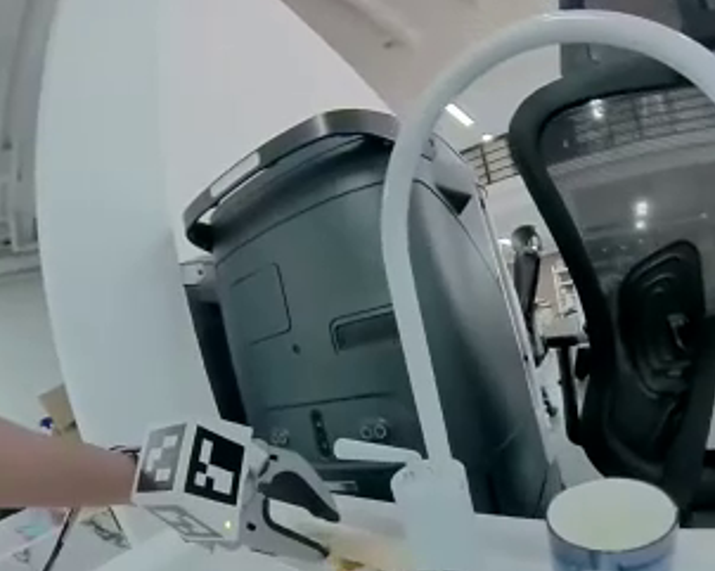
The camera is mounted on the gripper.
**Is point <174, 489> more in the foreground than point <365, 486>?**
yes

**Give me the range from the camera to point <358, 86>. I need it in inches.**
Looks like 122.4 inches.

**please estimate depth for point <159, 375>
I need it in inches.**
25.5 inches, roughly.

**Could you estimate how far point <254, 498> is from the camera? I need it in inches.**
Close to 11.2 inches.

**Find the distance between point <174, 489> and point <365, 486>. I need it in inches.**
Around 16.2 inches.

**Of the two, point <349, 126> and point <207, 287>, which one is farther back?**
It's point <207, 287>.

